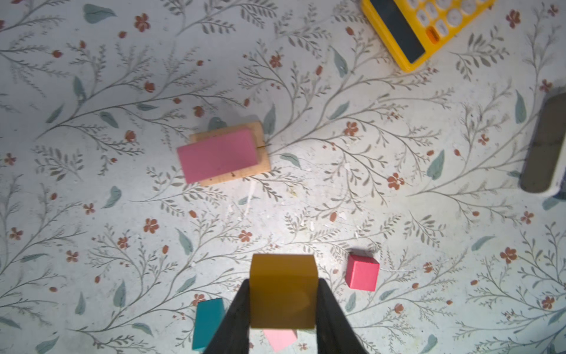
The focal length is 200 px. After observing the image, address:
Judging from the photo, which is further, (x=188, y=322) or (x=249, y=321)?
(x=188, y=322)

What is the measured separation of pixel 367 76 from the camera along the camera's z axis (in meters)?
0.22

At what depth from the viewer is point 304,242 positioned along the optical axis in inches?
9.00

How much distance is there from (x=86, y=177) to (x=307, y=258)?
25.8 cm

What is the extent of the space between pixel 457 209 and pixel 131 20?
1.335ft

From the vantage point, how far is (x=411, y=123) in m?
0.22

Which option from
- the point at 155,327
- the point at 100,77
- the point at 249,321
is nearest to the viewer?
the point at 249,321

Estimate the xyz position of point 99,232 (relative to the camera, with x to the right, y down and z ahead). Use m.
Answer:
(-0.205, 0.057, 0.220)

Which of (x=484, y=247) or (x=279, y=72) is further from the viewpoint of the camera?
(x=484, y=247)

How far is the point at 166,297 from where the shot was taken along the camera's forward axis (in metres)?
0.23

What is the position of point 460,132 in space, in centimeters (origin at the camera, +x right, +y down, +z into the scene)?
(20.1, -4.7, 22.5)

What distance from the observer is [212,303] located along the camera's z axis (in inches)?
8.95

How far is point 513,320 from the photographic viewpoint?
243 millimetres

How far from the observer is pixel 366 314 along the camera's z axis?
0.24 meters

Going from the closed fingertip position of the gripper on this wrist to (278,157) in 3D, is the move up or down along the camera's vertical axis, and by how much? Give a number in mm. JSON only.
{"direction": "up", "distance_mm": 71}

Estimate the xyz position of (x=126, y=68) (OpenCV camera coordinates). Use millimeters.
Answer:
(-165, -108, 209)

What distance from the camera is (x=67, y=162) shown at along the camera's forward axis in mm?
214

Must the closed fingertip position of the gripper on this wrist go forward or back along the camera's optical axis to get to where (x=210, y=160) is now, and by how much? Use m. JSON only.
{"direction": "forward", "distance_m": 0.065}

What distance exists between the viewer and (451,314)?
24.0 centimetres

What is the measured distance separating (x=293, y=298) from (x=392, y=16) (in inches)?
9.89

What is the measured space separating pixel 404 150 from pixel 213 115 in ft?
0.71

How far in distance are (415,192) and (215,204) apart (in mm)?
229

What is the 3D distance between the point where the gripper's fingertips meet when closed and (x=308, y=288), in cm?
1.6

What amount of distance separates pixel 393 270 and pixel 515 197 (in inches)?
6.43

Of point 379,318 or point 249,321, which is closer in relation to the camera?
point 249,321

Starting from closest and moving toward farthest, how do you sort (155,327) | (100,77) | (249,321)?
(249,321)
(100,77)
(155,327)

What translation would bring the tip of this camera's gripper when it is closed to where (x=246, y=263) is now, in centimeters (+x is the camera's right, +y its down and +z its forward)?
(-4.2, 4.1, 13.4)
